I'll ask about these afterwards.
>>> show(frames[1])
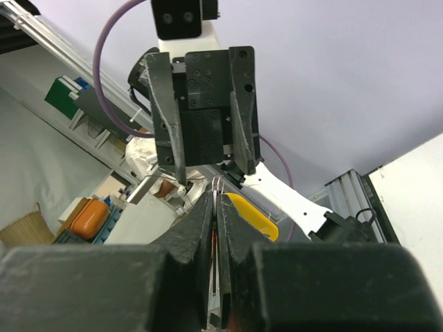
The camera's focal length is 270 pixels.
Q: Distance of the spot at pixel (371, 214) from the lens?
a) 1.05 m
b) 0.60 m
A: b) 0.60 m
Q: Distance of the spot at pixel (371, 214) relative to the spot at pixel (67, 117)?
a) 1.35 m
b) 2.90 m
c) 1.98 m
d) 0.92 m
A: b) 2.90 m
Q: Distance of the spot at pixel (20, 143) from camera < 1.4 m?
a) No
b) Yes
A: a) No
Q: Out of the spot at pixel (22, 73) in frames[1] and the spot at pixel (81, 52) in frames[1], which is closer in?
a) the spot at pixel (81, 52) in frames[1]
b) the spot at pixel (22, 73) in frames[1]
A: a) the spot at pixel (81, 52) in frames[1]
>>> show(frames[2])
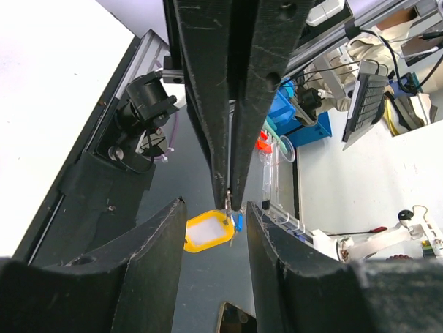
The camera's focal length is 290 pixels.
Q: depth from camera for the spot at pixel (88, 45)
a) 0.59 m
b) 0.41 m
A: a) 0.59 m
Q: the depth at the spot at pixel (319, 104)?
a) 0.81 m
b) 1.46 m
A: b) 1.46 m
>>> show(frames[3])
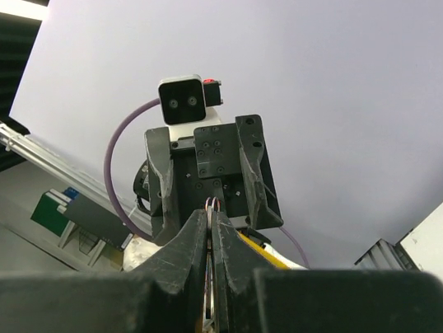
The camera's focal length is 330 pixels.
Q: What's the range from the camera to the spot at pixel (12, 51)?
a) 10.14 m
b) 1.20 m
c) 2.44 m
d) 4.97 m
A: c) 2.44 m
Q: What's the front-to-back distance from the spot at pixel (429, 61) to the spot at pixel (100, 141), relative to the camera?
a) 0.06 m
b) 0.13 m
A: b) 0.13 m
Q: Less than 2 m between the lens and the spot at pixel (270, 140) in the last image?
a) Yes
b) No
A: a) Yes
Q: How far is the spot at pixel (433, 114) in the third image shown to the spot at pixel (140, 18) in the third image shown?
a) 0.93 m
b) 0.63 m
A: b) 0.63 m
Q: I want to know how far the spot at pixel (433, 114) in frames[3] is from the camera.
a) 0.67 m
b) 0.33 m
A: a) 0.67 m
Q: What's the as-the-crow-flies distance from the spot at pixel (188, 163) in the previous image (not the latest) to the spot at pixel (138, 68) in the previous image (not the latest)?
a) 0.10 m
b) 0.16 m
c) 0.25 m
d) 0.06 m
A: c) 0.25 m
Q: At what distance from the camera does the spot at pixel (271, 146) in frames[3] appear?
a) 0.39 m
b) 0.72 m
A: b) 0.72 m
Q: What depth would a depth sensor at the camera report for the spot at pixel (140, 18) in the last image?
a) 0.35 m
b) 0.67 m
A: b) 0.67 m
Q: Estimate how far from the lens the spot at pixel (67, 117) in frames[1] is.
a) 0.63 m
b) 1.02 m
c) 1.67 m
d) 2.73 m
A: d) 2.73 m
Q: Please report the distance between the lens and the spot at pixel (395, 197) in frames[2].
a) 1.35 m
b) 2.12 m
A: b) 2.12 m
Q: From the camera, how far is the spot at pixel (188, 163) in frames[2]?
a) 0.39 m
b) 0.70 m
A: b) 0.70 m
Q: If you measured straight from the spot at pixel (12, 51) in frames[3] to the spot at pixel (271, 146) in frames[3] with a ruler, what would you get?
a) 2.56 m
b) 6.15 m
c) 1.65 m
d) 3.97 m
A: a) 2.56 m
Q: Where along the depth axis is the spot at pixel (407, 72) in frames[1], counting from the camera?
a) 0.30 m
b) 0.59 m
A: b) 0.59 m
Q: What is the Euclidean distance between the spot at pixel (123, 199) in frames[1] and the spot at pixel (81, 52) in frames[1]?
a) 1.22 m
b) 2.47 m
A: b) 2.47 m
